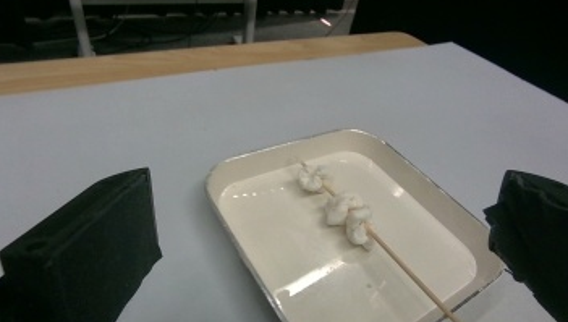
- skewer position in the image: x=389, y=253
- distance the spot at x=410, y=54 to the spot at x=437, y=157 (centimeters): 23
